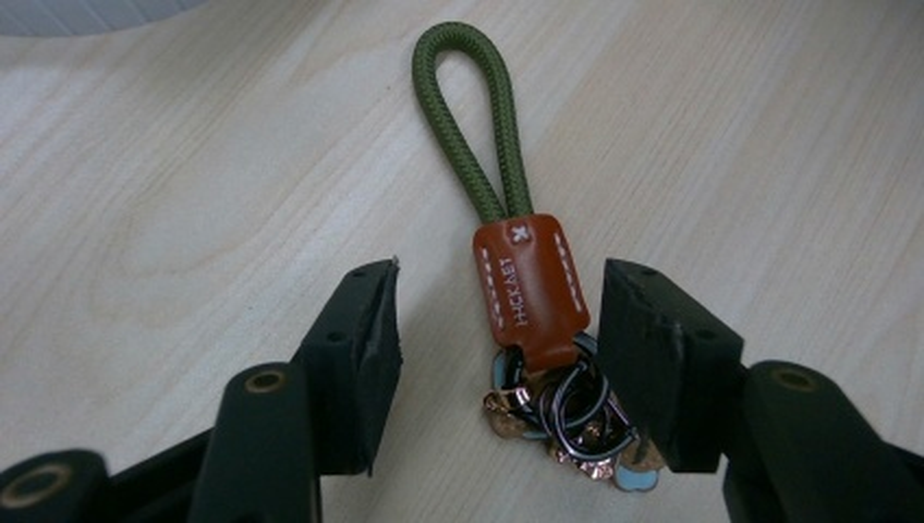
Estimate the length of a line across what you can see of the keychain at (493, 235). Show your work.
Physical size: about 13.2 cm
Edge pixels: (418, 42), (587, 474)
Size in the image = sqrt((587 - 418)^2 + (474 - 42)^2) = 464 px
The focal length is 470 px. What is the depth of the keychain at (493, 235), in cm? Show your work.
Depth = focal length * physical size / size in the image = 470 * 13.2 / 464 = 13.4 cm
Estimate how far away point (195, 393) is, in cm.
12.2
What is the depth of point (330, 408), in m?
0.071
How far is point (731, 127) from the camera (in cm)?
15.5
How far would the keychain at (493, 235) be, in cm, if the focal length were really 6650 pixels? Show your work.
Depth = focal length * physical size / size in the image = 6650 * 13.2 / 464 = 189.2 cm
